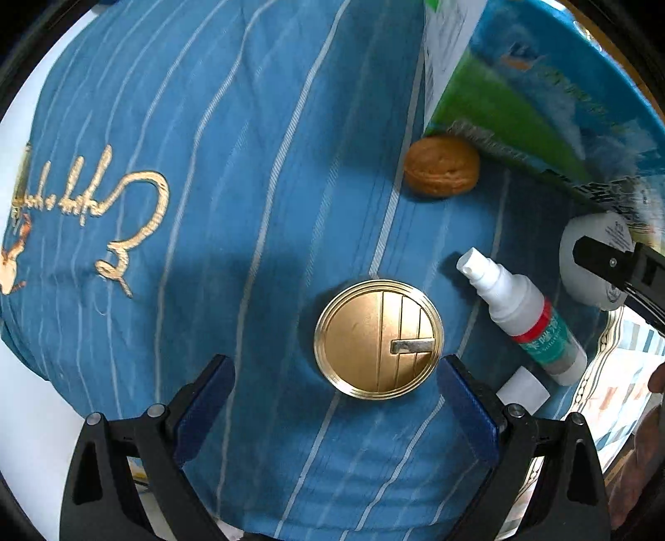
Which is nearer to the camera, would you say: the blue striped cloth at x=249, y=166 or the walnut at x=440, y=170?
Answer: The walnut.
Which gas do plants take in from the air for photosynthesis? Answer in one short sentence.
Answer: Plants take in carbon dioxide for photosynthesis.
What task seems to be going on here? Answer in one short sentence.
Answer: A gripper seems to be reaching for the round gold object on the blue cloth.
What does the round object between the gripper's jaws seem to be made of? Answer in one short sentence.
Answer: It seems to be made of shiny gold-coloured metal.
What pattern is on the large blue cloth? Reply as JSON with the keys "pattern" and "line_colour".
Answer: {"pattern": "stripes", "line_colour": "white"}
